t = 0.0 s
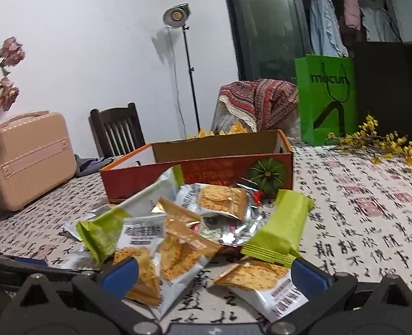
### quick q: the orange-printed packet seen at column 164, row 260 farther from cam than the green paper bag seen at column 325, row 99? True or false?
false

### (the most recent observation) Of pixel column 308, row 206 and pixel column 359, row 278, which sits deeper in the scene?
pixel column 308, row 206

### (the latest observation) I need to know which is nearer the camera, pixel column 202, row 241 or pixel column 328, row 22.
pixel column 202, row 241

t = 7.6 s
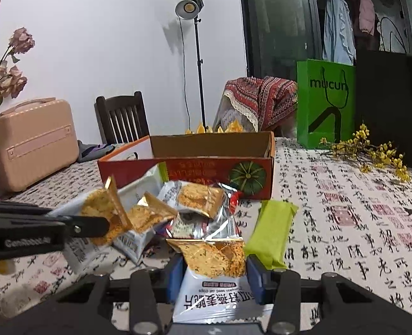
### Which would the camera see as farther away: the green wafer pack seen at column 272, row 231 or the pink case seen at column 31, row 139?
the pink case

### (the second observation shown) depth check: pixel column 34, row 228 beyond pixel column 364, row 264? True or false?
false

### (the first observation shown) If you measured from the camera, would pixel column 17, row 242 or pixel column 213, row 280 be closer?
pixel column 213, row 280

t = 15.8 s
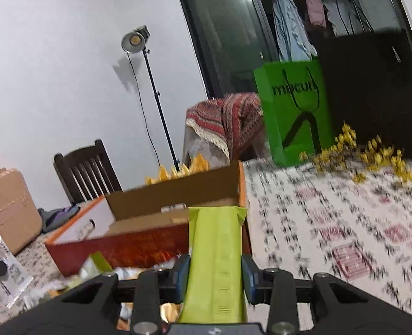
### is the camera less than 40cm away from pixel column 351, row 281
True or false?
true

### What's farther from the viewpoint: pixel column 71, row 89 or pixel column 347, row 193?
pixel column 71, row 89

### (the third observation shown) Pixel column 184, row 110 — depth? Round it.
approximately 194cm

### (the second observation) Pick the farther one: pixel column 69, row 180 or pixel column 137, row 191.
pixel column 69, row 180

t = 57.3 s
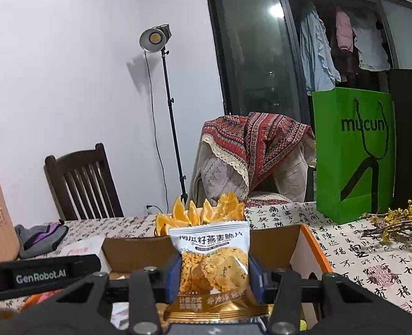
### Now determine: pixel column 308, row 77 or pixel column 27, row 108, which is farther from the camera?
pixel column 308, row 77

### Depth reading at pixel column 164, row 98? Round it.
approximately 169cm

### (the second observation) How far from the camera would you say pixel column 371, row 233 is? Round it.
approximately 25cm

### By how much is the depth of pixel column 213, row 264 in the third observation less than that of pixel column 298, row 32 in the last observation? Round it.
209cm

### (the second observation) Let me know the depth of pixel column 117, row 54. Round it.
approximately 120cm

